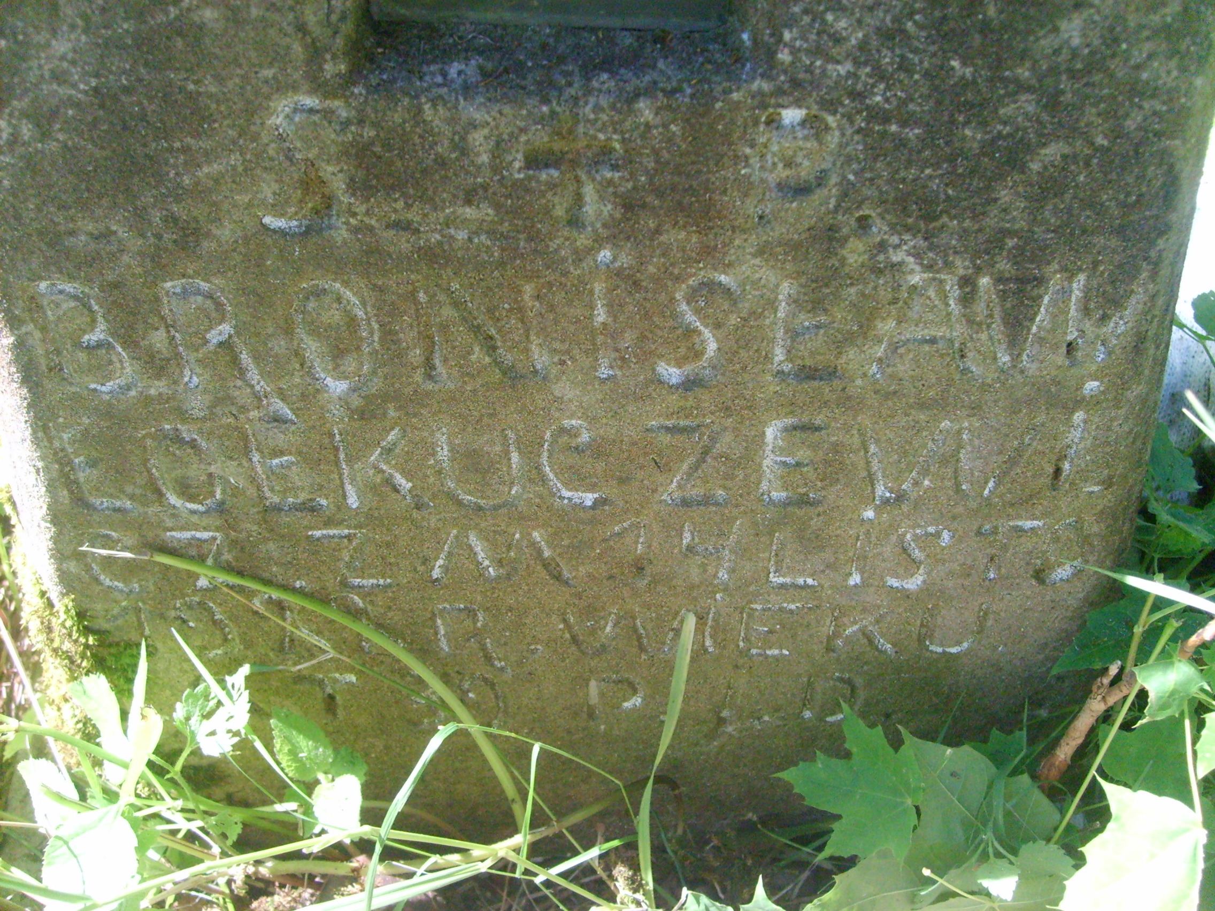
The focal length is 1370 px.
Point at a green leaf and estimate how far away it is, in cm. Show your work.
Pixel: (863, 792)
Endpoints: (843, 706), (896, 856)
Size in the image = √((896 - 843)² + (856 - 706)²) = 159 px
True size ≈ 5.2 cm
Depth = focal length × true size / size in the image = 1370 × 5.2 / 159 = 44.8 cm
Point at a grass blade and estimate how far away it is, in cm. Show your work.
Pixel: (368, 635)
Endpoints: (81, 548), (521, 800)
Size in the image = √((521 - 81)² + (800 - 548)²) = 507 px
True size ≈ 17.6 cm
Depth = focal length × true size / size in the image = 1370 × 17.6 / 507 = 47.6 cm
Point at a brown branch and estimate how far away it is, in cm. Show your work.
Pixel: (1085, 722)
Endpoints: (1038, 786), (1213, 631)
Size in the image = √((1213 - 1038)² + (786 - 631)²) = 234 px
True size ≈ 8.2 cm
Depth = focal length × true size / size in the image = 1370 × 8.2 / 234 = 48.0 cm
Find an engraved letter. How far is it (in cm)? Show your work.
Pixel: (212, 339)
Endpoints: (168, 283), (281, 423)
Size in the image = √((281 - 168)² + (423 - 283)²) = 180 px
True size ≈ 5.5 cm
Depth = focal length × true size / size in the image = 1370 × 5.5 / 180 = 41.9 cm
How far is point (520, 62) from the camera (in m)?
0.389
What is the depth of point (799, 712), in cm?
51.8
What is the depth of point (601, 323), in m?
0.425
